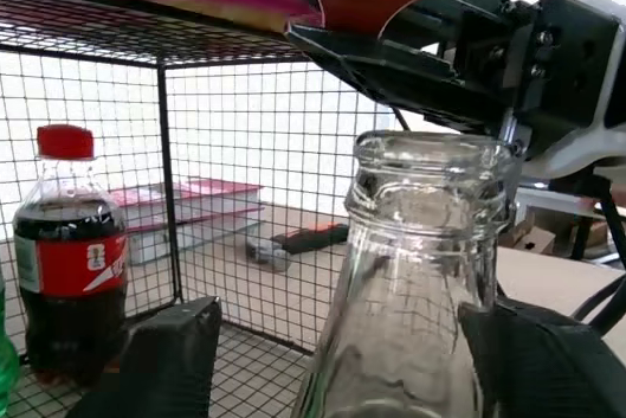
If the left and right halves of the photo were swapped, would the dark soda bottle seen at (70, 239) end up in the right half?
yes
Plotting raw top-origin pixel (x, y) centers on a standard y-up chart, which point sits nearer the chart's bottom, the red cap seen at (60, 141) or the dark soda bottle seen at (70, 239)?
the red cap
